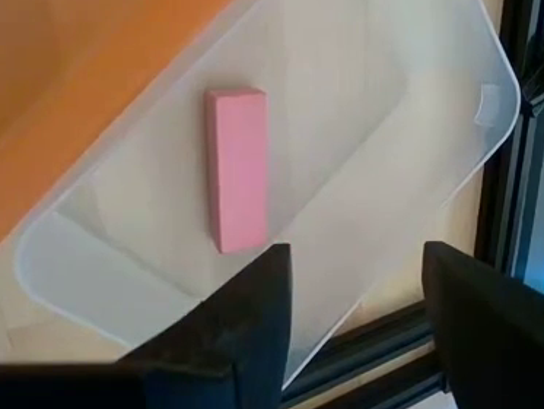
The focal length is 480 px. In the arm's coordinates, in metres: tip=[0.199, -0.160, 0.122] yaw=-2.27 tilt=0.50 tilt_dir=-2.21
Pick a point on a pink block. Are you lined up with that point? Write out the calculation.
Pink block: pixel (236, 108)
Where the gripper would land: (196, 148)
Error right in the picture ≈ 0.015 m
Error up in the picture ≈ 0.019 m
Picture right, in the arm's axes = (cos(yaw), sin(yaw)) = (cos(-2.27), sin(-2.27)) = (-0.644, -0.765)
Picture up, in the arm's axes = (-sin(yaw), cos(yaw)) = (0.765, -0.644)
Move = error right · picture right + error up · picture up = 0.015 · (-0.644, -0.765) + 0.019 · (0.765, -0.644) = (0.005, -0.024) m
Target = tip + move = (0.199, -0.160) + (0.005, -0.024) = (0.204, -0.184) m
Length of the move = √(0.005² + (-0.024)²) = 0.025 m
Lined up (within 0.02 m)? 0.025 ≥ 0.02, so no
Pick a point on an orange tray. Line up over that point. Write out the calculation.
Orange tray: pixel (15, 25)
Where the gripper would land: (196, 148)
Error right in the picture ≈ -0.063 m
Error up in the picture ≈ 0.054 m
Picture right, in the arm's axes = (cos(yaw), sin(yaw)) = (cos(-2.27), sin(-2.27)) = (-0.644, -0.765)
Picture up, in the arm's axes = (-sin(yaw), cos(yaw)) = (0.765, -0.644)
Move = error right · picture right + error up · picture up = -0.063 · (-0.644, -0.765) + 0.054 · (0.765, -0.644) = (0.082, 0.013) m
Target = tip + move = (0.199, -0.160) + (0.082, 0.013) = (0.281, -0.147) m
Length of the move = √(0.082² + 0.013²) = 0.083 m
Lined up before moving (within 0.02 m)? 0.083 ≥ 0.02, so no
